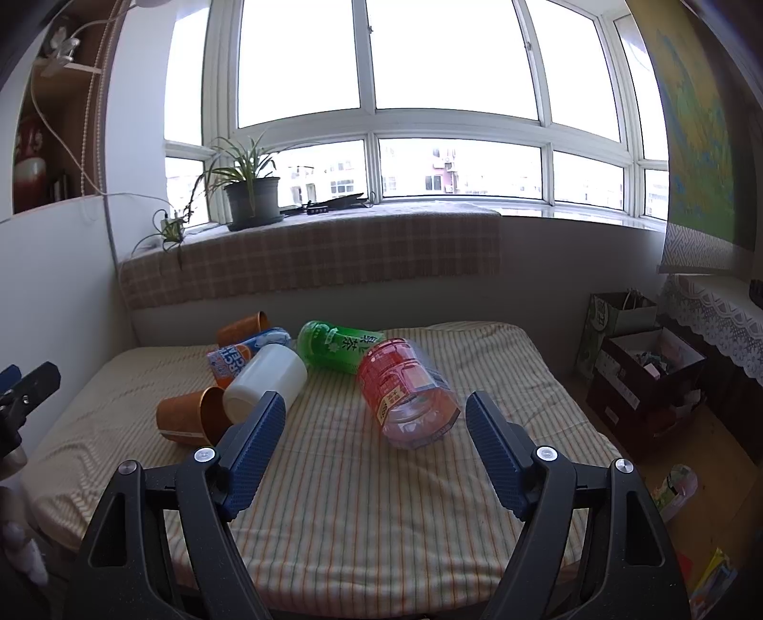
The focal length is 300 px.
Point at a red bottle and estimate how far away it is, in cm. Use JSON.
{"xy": [405, 394], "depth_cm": 24.3}
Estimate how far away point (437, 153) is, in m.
1.17
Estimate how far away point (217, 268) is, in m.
0.56
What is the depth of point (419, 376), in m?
0.26
